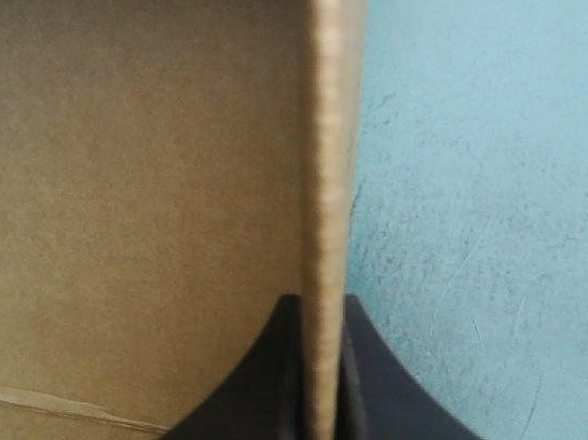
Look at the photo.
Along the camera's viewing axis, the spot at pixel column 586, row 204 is 351 millimeters out.
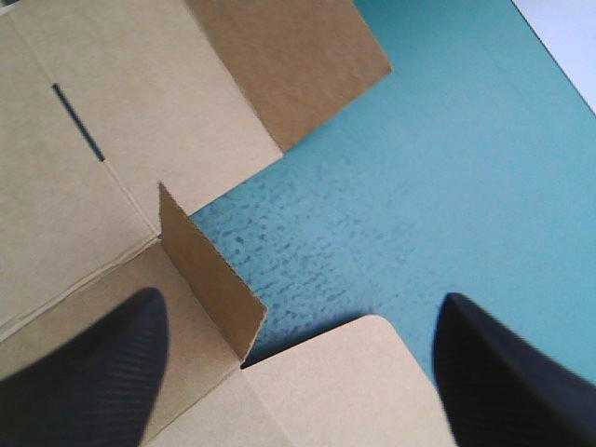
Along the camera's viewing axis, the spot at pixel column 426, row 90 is 374 millimeters out.
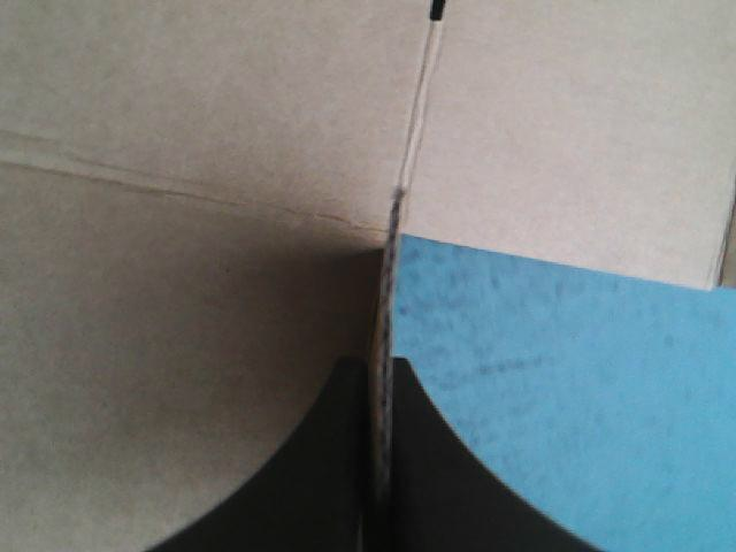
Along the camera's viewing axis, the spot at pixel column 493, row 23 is 187 millimeters out.
